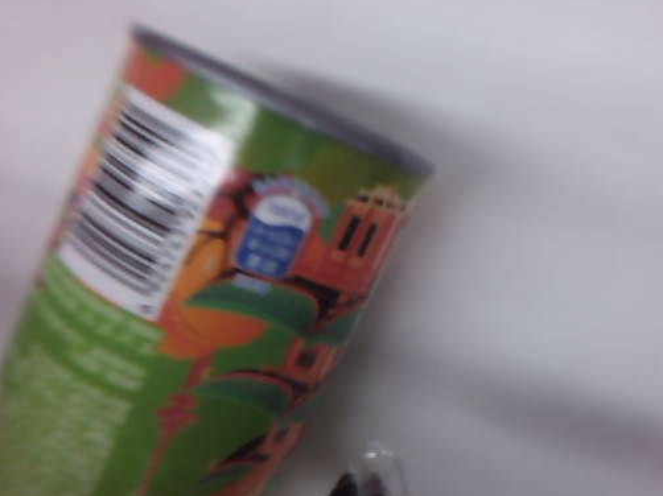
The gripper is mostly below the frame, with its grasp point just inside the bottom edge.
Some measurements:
Centering the tool tip on the lid calls for a sideways translation of 1.2 centimeters to the left.
To bring the tool in line with the can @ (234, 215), nudge it left.
Seen from the hand camera, aiming at the can calls for a shift up.
